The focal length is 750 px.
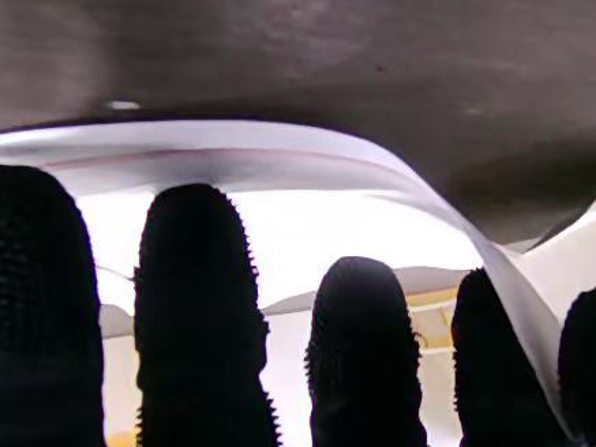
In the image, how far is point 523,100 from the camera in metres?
0.107

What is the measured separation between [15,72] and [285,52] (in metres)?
0.025

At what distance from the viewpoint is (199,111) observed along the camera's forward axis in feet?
0.289

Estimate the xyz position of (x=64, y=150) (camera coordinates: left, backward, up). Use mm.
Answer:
(27, -88, 8)

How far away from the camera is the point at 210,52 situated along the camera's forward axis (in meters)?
0.073

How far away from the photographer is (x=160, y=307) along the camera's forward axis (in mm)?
97

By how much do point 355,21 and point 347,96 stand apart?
0.021 meters

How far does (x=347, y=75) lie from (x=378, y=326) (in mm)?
48

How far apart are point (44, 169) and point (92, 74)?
2.3cm

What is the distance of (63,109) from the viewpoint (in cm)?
8.1

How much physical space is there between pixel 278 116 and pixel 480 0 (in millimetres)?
31

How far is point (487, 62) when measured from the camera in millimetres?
89

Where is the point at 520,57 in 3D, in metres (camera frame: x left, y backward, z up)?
(-0.027, -0.090, 0.020)

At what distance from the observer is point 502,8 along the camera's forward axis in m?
0.075

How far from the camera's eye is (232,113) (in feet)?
0.299

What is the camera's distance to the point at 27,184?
0.087m

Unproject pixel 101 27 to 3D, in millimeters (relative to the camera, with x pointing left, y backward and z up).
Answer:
(16, -64, 16)

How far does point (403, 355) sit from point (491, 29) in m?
0.058
